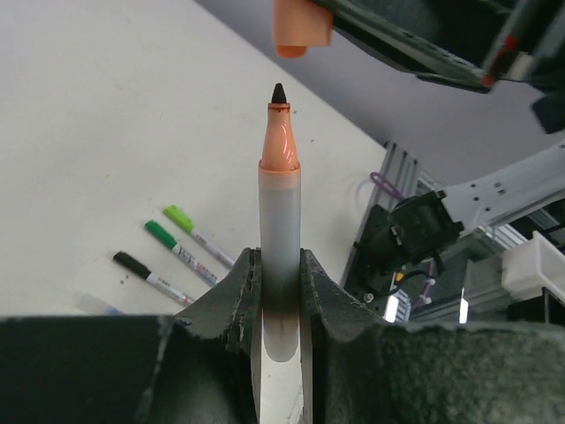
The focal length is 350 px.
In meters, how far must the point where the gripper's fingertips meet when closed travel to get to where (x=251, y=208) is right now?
0.340

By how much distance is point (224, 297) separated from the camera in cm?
9.1

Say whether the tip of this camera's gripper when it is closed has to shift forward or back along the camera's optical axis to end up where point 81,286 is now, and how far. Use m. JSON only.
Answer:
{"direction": "forward", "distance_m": 0.194}

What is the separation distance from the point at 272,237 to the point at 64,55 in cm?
50.5

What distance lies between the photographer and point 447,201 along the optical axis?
44.0cm

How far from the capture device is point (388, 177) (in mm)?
678

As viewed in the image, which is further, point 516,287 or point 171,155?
point 516,287

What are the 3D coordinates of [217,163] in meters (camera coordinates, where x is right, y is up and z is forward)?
(-0.093, 0.074, 0.496)

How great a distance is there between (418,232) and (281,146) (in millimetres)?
380

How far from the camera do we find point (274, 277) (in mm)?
124

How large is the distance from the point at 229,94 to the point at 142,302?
36.7 centimetres

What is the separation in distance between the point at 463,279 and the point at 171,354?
726 millimetres

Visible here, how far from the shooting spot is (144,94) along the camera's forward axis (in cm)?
49.5

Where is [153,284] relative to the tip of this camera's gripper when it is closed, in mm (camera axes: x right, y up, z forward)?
(-141, -57, 224)

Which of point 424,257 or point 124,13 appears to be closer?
point 424,257

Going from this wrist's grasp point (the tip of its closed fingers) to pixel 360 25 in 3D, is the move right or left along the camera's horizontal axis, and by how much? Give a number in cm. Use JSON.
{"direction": "right", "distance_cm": 2.9}

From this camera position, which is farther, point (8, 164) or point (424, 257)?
point (424, 257)

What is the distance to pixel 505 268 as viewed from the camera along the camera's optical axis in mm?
689

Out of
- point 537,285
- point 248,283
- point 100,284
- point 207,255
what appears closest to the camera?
point 248,283

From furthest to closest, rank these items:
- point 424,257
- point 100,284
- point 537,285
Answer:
1. point 537,285
2. point 424,257
3. point 100,284

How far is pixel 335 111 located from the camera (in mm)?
695

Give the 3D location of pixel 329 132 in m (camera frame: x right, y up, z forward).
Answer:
(0.088, 0.155, 0.652)

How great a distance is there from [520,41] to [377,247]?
1.311ft

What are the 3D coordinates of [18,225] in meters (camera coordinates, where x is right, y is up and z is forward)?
(-0.265, -0.010, 0.343)

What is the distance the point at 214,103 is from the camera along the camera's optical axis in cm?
55.1

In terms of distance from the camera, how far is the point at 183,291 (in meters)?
0.387

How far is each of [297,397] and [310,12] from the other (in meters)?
0.386
